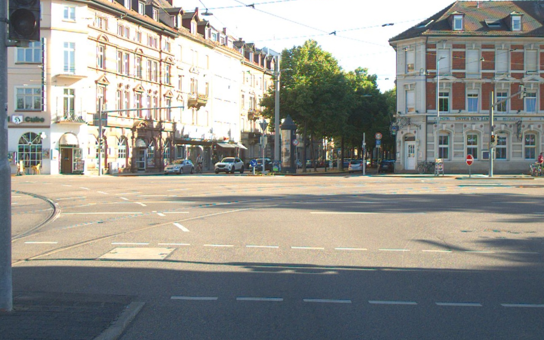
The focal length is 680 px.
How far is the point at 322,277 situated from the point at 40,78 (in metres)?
53.7

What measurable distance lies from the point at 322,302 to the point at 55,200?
610 inches

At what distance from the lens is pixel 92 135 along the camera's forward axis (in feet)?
197

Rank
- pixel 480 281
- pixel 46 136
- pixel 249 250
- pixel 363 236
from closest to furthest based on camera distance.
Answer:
pixel 480 281 < pixel 249 250 < pixel 363 236 < pixel 46 136

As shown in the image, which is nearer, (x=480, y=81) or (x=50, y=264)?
(x=50, y=264)

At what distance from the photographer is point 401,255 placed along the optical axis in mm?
10175

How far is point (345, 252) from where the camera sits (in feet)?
33.9

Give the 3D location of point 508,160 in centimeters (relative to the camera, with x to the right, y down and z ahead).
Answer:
(2010, -76, 5755)

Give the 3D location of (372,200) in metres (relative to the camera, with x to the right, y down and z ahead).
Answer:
(3.06, 0.89, 20.69)

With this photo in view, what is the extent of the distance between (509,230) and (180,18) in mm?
68461

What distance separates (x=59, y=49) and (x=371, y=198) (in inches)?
1687

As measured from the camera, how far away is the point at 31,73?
5733 cm

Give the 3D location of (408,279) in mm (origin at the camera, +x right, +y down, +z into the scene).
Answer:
(1659, 1267, 8289)

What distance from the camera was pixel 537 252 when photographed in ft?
34.9

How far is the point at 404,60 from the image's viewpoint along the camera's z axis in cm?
5907

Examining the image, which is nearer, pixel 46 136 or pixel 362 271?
pixel 362 271

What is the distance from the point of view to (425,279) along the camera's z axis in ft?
27.4

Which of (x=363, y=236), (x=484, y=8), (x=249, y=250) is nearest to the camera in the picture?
(x=249, y=250)

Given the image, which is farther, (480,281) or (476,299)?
(480,281)

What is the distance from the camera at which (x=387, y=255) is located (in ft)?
33.3

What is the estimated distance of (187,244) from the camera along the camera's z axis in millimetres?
10703

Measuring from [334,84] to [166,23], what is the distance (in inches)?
832

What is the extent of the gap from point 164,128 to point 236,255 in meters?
65.3
